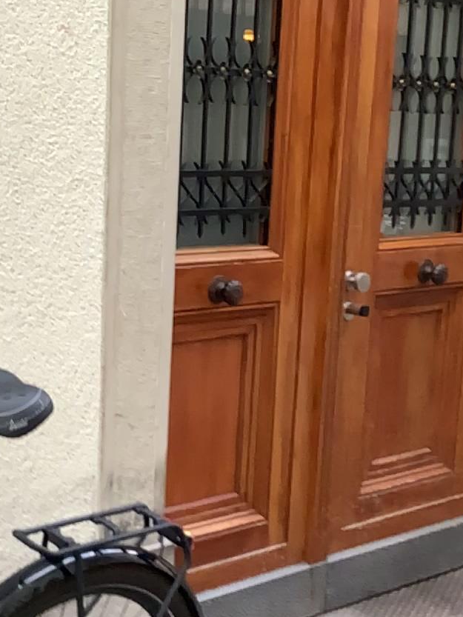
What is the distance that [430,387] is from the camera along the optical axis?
371 cm

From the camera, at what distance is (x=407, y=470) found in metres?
3.68

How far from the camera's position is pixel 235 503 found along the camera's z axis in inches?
125

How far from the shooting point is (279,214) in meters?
3.13

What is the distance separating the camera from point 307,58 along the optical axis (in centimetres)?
310

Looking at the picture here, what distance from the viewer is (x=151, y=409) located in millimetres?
2502

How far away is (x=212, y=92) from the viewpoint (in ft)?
9.66

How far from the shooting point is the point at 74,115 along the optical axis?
2260mm

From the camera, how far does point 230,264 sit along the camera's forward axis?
120 inches
